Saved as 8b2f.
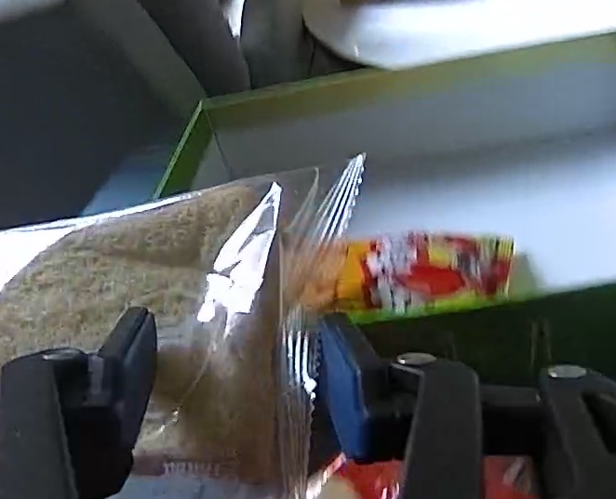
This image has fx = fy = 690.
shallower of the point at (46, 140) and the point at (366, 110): the point at (366, 110)
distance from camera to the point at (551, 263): 34.3 cm
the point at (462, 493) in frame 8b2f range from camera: 6.6 cm
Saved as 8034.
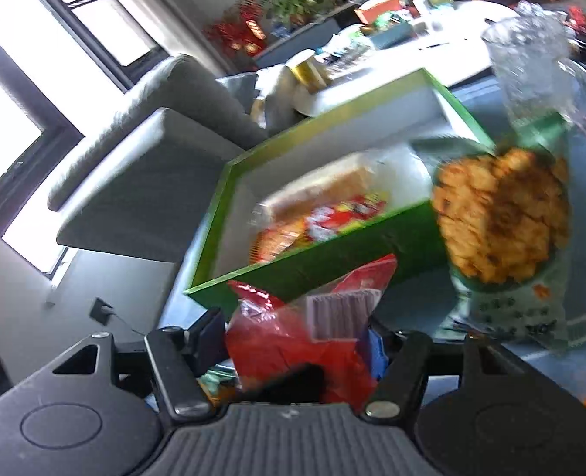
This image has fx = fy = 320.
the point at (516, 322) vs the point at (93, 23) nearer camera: the point at (516, 322)
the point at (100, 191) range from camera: 58.5 cm
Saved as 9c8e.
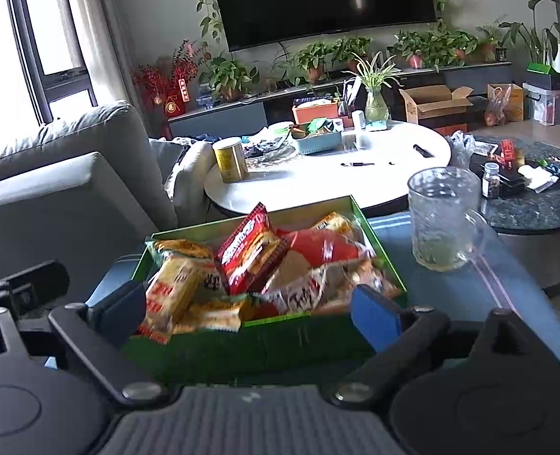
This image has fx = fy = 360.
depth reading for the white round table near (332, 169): 99.0 cm
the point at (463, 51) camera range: 218.0 cm
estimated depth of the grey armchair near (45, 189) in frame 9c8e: 52.9 cm
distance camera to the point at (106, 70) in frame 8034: 151.1 cm
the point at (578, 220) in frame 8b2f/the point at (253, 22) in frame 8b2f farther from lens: the point at (253, 22) in frame 8b2f
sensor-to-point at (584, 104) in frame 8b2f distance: 40.6 cm
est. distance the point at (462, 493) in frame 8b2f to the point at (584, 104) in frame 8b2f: 39.2 cm
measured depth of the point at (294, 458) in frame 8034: 4.4 cm
